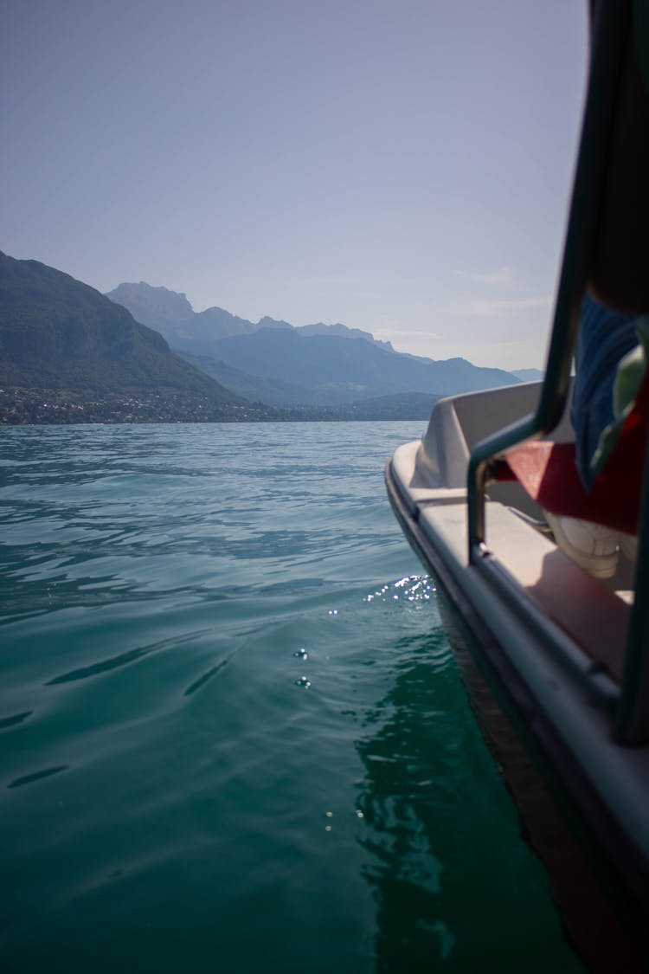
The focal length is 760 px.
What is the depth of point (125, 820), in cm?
186.6
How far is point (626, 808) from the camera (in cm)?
183.7
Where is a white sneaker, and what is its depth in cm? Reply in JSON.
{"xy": [587, 544], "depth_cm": 186.5}
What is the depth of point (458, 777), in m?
1.868
